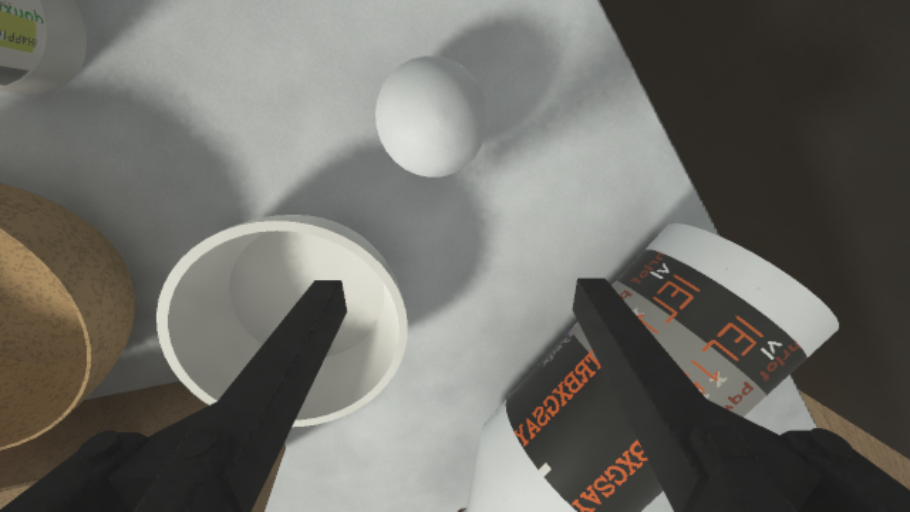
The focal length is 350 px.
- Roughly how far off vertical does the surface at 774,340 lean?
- about 76 deg
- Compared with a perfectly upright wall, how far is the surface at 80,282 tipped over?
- about 2 deg
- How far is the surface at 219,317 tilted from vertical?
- about 15 deg
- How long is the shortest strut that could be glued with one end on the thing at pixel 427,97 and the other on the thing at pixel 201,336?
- about 0.030 m
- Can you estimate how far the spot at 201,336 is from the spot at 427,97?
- about 0.123 m
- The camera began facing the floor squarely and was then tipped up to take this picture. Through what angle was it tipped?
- about 21 deg
